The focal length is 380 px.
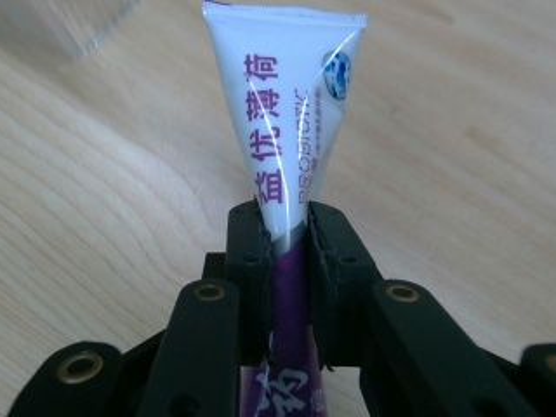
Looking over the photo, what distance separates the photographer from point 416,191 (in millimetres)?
177

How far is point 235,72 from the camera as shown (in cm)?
8.5

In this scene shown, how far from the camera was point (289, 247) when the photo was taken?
3.56 inches

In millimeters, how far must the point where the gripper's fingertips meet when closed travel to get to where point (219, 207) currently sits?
64

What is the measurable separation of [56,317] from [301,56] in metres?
0.144

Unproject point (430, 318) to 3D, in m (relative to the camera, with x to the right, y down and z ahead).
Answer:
(0.025, 0.018, 0.065)

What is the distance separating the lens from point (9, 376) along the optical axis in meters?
0.145

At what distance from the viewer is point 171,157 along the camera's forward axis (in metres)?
0.176

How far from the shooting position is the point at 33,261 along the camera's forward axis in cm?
15.9

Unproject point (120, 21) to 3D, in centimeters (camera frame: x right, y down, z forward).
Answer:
(-8.5, -10.1, 19.7)

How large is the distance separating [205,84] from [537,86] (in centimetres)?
16.4

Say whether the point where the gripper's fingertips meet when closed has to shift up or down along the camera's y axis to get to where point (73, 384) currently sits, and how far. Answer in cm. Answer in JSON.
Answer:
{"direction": "down", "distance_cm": 1.9}

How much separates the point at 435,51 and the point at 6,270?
23.1 centimetres

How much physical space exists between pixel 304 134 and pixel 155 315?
0.109 m

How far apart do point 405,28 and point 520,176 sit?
93 millimetres

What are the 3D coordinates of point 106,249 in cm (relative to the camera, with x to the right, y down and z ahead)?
(-7.6, 1.8, 16.2)

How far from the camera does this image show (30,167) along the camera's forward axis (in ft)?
0.563

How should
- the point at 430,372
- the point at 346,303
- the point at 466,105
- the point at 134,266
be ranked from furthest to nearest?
1. the point at 466,105
2. the point at 134,266
3. the point at 346,303
4. the point at 430,372

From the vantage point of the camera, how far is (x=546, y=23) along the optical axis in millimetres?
206

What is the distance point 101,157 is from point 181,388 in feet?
0.502

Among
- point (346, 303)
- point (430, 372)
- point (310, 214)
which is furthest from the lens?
point (310, 214)

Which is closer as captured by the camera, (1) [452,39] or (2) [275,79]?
(2) [275,79]

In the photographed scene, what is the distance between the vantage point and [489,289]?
166 millimetres

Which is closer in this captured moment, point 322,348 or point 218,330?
point 218,330

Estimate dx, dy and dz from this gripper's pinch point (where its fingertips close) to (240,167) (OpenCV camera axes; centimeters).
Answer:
(-1.8, -2.6, 6.4)

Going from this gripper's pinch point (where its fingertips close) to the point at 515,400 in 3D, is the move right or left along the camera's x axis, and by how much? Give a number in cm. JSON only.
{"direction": "right", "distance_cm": 2.9}
